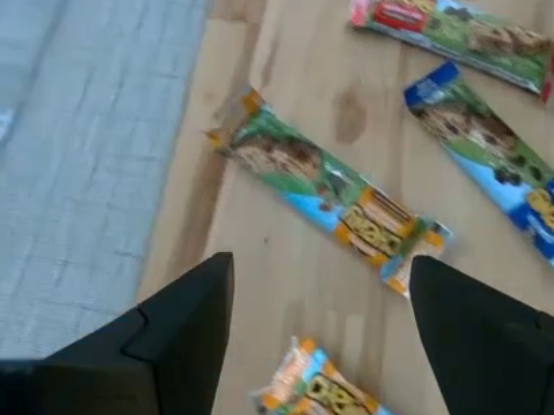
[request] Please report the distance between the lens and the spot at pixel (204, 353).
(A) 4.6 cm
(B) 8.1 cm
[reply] (B)
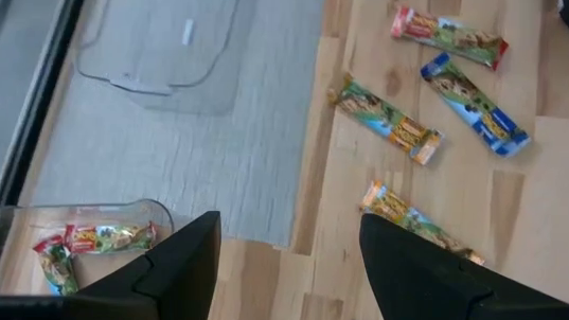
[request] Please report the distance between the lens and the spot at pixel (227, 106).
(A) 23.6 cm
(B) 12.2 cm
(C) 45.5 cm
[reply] (C)
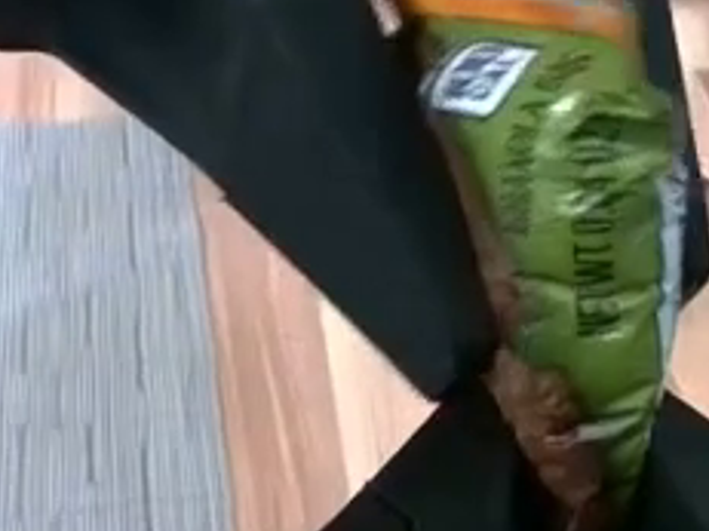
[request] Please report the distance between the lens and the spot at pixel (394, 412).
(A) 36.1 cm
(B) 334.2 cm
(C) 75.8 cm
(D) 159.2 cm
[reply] (A)
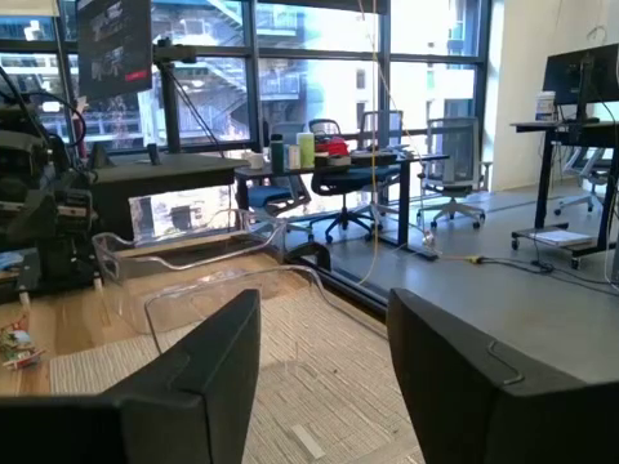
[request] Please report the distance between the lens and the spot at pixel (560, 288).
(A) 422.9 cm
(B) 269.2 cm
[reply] (B)
